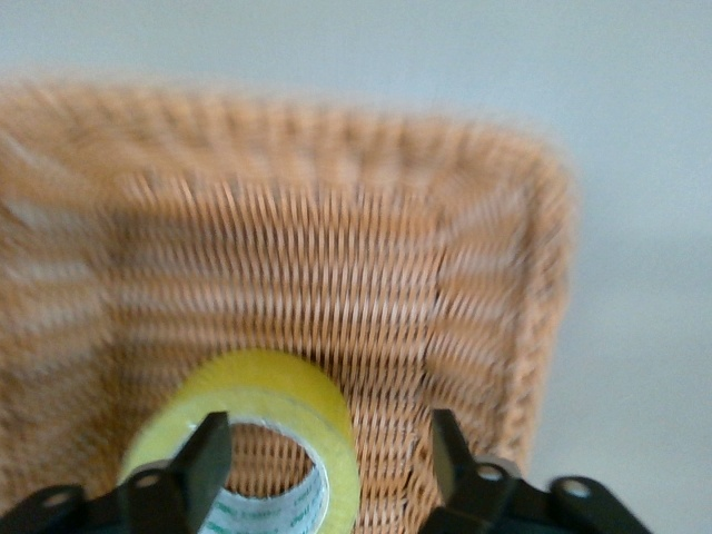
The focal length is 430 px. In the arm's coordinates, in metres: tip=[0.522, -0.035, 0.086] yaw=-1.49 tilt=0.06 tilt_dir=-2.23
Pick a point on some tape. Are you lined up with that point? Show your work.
Tape: pixel (273, 389)
Where the gripper would land: (332, 350)
Offset right in the image: about -0.027 m
Offset up in the image: about -0.001 m
Image right, in the arm's axes = (cos(yaw), sin(yaw)) = (cos(-1.49), sin(-1.49)) = (0.081, -0.997)
Image up, in the arm's axes = (-sin(yaw), cos(yaw)) = (0.997, 0.081)
Move = offset right * image right + offset up * image up = -0.027 * (0.081, -0.997) + (-0.001) * (0.997, 0.081) = (-0.003, 0.027) m
Goal = tip + move = (0.522, -0.035) + (-0.003, 0.027) = (0.519, -0.008) m
Distance to move = sqrt((-0.003)^2 + 0.027^2) = 0.027 m
Lined up (within 0.02 m)? 0.027 >= 0.02, so no
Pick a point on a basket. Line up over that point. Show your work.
Basket: pixel (184, 227)
Where the gripper would land: (332, 350)
Offset right in the image: about -0.077 m
Offset up in the image: about 0.071 m
Image right, in the arm's axes = (cos(yaw), sin(yaw)) = (cos(-1.49), sin(-1.49)) = (0.081, -0.997)
Image up, in the arm's axes = (-sin(yaw), cos(yaw)) = (0.997, 0.081)
Move = offset right * image right + offset up * image up = -0.077 * (0.081, -0.997) + 0.071 * (0.997, 0.081) = (0.065, 0.083) m
Goal = tip + move = (0.522, -0.035) + (0.065, 0.083) = (0.587, 0.048) m
Distance to move = sqrt(0.065^2 + 0.083^2) = 0.105 m
Lined up before moving (within 0.02 m)? 0.105 >= 0.02, so no
